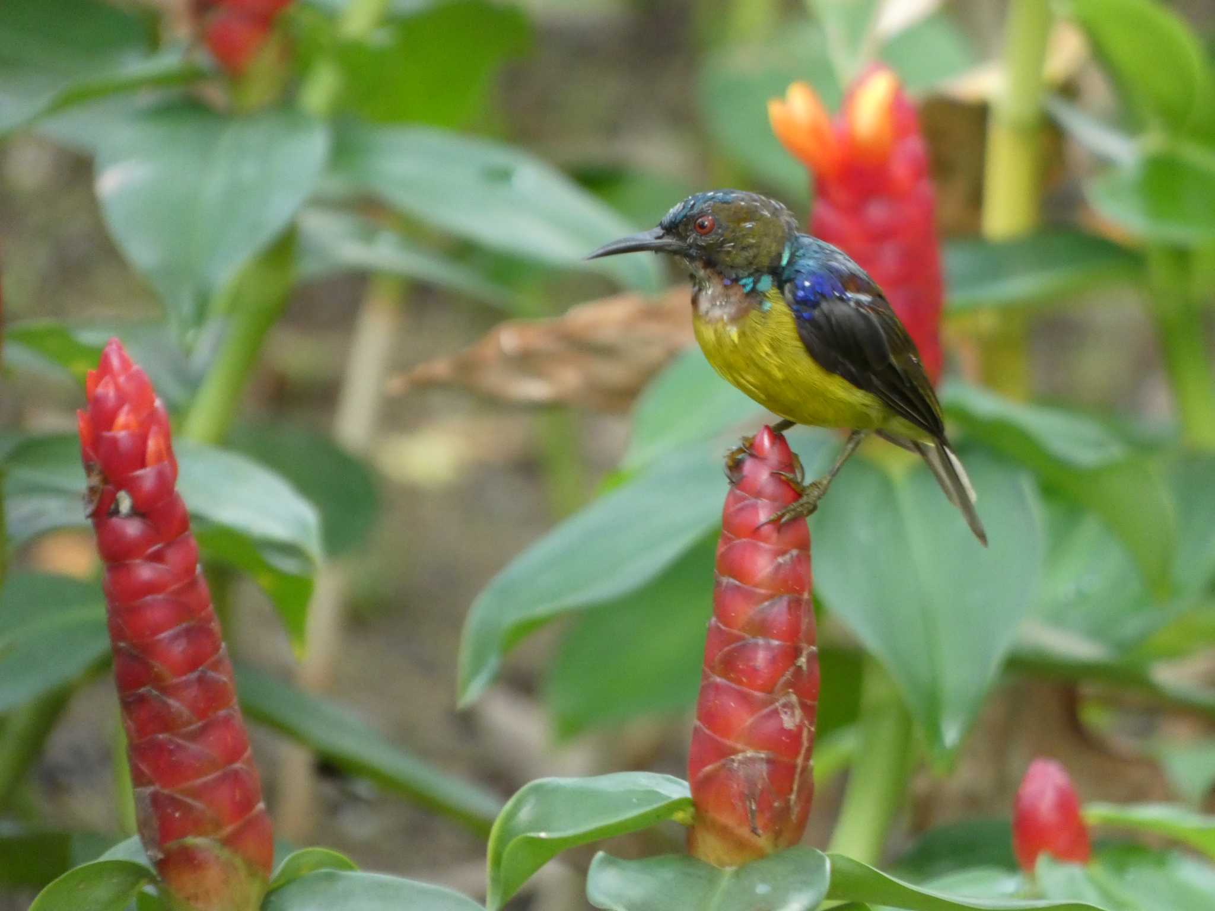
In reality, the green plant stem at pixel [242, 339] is 1 cm wide.
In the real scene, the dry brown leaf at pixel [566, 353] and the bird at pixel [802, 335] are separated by 22 cm, point to point.
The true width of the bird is 5 cm.
